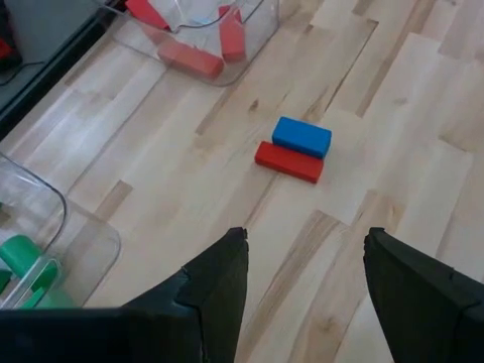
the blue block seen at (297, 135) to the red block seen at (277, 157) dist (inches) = 1.3
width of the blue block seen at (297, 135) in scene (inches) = 1.3
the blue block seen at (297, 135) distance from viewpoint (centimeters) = 35.8
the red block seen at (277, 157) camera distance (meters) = 0.365
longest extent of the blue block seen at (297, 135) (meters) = 0.063
